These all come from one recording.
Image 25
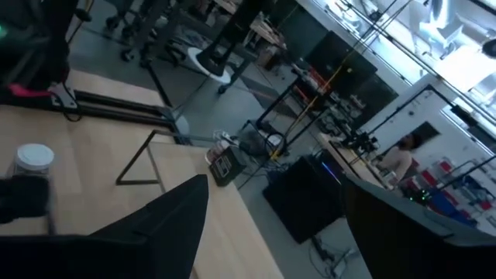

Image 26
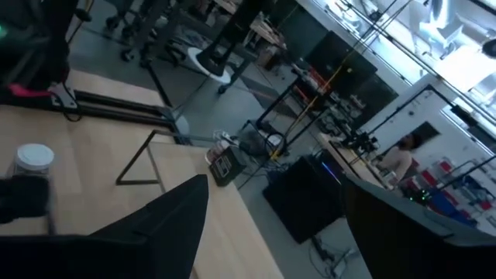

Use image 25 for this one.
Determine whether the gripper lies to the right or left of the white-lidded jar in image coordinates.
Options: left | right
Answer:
right
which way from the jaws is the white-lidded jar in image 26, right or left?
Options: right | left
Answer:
left
